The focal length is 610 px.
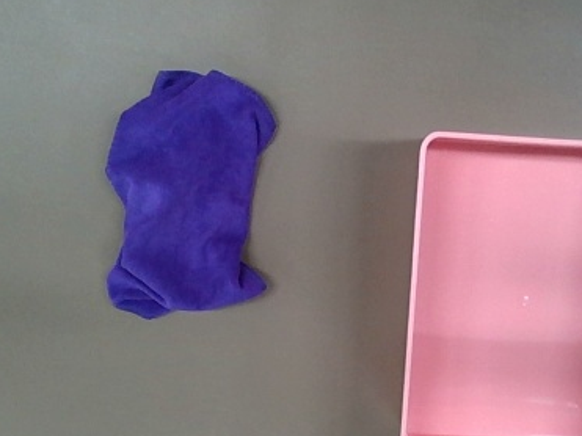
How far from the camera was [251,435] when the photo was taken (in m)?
0.629

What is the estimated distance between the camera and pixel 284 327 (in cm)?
60.4

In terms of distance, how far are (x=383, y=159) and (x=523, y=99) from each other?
5.44 inches

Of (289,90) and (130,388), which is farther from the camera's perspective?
(130,388)

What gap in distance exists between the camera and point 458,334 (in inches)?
22.91

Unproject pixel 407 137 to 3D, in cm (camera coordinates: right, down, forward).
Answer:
(10.8, -7.4, 55.6)

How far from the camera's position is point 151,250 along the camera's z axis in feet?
1.884

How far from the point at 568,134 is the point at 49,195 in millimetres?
491

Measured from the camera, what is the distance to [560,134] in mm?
537

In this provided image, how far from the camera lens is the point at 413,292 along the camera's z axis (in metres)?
0.504

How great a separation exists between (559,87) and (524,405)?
12.44 inches

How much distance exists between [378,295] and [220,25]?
0.288 meters

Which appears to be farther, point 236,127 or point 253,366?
point 253,366

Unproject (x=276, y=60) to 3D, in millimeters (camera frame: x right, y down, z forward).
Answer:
(-11, -142, 560)

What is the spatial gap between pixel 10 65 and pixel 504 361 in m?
0.544

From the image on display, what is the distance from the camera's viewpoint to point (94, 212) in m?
0.607

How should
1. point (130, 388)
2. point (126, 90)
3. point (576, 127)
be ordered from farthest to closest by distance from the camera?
point (130, 388)
point (126, 90)
point (576, 127)

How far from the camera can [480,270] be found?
1.861 ft

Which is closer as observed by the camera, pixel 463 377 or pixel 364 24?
pixel 364 24

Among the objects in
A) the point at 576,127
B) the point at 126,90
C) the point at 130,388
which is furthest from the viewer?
the point at 130,388

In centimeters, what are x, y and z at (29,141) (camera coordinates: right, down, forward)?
(-24.1, -7.0, 60.1)

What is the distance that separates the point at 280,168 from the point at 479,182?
0.187 meters

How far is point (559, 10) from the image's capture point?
52.1cm
